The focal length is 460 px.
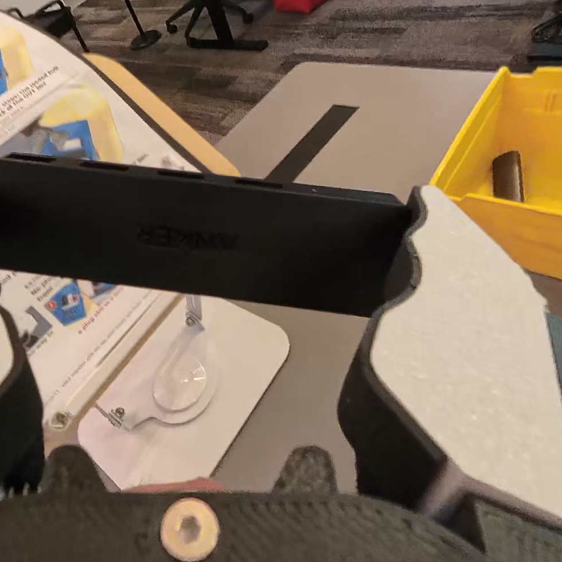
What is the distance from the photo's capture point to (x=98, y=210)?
109 millimetres

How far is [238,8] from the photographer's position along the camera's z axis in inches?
103.99

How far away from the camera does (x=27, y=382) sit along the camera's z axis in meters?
0.07

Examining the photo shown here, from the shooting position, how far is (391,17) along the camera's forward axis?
230.0 cm

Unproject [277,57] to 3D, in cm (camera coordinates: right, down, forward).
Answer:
(-3.3, -120.1, 234.1)

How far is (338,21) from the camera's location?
2.41 metres

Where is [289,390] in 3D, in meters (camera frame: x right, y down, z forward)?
(0.001, 0.106, 0.499)

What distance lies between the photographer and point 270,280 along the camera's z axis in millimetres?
122

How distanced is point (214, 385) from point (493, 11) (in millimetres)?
2292

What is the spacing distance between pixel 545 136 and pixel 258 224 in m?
0.59

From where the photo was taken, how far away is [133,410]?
512mm

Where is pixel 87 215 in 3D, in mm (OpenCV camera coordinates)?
(-50, -17, 109)

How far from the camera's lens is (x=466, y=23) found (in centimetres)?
209.6

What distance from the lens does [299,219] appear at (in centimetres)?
11.5

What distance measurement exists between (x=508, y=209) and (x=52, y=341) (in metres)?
0.41

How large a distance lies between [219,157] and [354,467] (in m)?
0.30

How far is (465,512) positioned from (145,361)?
0.52m
